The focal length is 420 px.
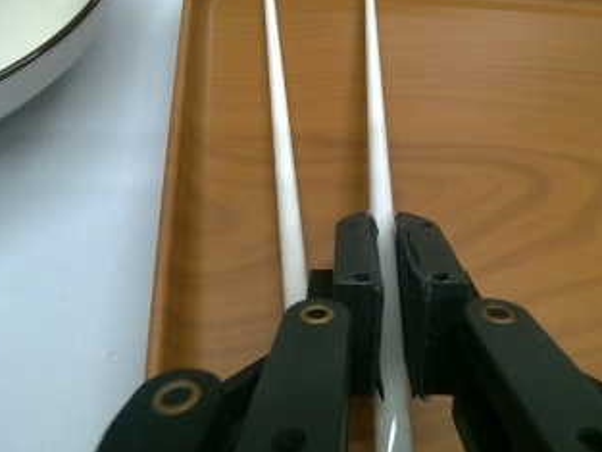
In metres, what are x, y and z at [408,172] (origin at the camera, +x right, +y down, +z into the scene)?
(0.035, -0.017, 0.133)

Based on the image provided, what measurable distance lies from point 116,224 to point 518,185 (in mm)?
124

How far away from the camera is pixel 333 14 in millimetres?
176

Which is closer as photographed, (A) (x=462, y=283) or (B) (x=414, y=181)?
(A) (x=462, y=283)

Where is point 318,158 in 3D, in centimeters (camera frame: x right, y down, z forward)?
(0.6, -2.1, 13.3)

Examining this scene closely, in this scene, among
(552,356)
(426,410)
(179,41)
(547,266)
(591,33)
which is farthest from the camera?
(591,33)

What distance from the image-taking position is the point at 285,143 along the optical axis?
0.430 ft

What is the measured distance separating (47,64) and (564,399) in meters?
0.130

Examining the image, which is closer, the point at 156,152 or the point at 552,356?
the point at 552,356

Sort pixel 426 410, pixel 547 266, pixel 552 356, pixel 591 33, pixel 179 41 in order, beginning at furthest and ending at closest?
pixel 591 33, pixel 179 41, pixel 547 266, pixel 426 410, pixel 552 356

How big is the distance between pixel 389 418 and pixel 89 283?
8.0 centimetres

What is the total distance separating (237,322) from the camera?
0.103 metres

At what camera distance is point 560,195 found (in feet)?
0.435

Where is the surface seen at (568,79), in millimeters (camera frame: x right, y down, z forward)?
(115, -63, 168)

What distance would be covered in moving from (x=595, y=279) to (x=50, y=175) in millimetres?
162

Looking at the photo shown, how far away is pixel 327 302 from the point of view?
0.073 meters

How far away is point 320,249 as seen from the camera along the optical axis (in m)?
0.104

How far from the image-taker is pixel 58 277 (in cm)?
11.0

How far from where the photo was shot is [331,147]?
0.445ft

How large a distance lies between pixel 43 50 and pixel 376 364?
0.352 ft

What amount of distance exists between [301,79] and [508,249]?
9.2cm

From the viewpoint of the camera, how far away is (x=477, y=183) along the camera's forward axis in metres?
0.132

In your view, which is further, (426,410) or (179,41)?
(179,41)
